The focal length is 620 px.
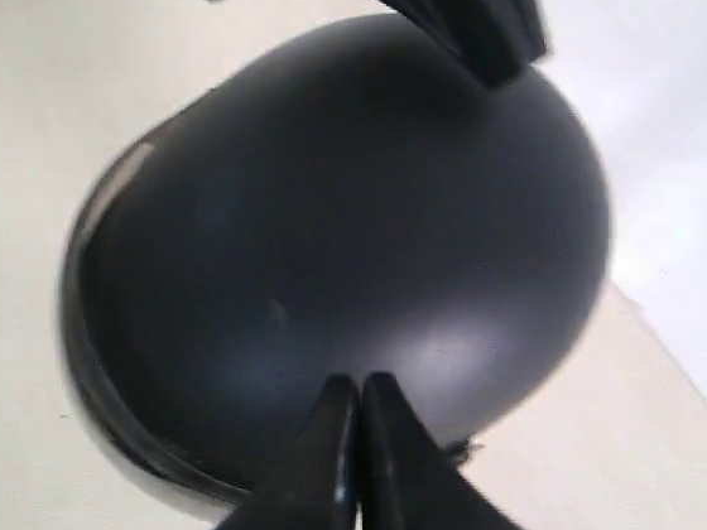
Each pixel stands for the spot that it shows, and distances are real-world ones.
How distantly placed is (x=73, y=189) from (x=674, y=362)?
26.21 inches

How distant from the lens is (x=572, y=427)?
0.627 meters

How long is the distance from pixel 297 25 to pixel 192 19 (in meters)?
0.135

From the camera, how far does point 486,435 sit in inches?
23.77

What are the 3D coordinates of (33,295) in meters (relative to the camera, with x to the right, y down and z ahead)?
(-0.288, 0.028, 0.570)

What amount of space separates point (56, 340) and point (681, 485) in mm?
607

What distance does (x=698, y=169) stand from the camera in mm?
582

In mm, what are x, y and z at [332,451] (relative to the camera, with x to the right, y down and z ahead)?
(-3, 26, 88)

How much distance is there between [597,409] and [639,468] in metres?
0.066

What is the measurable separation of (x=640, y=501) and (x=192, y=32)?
72.9cm

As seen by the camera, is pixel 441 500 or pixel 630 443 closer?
pixel 441 500

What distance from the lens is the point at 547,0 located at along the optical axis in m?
0.665

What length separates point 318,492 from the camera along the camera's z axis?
77mm

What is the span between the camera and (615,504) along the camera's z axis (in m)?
0.597

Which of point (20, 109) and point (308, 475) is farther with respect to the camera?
point (20, 109)

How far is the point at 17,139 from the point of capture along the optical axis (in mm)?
652

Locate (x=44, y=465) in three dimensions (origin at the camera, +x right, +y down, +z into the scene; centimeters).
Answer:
(-24.3, 15.8, 50.3)

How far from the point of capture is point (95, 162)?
657 mm

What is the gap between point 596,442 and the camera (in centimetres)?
62.4

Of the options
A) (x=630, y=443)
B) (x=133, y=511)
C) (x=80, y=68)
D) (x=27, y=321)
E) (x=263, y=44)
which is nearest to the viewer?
(x=133, y=511)

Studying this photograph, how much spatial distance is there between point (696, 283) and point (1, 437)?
648mm

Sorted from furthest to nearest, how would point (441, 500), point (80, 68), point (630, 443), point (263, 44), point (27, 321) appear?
point (263, 44)
point (80, 68)
point (630, 443)
point (27, 321)
point (441, 500)
